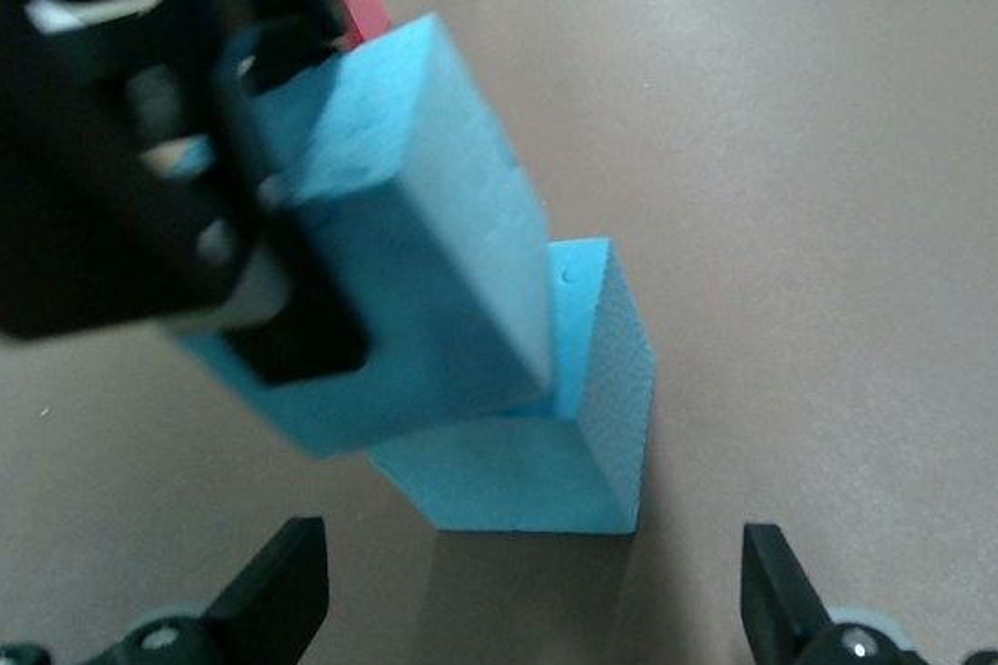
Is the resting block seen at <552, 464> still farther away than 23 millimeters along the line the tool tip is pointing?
Nope.

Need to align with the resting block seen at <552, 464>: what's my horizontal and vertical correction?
2 millimeters right and 14 millimeters up.

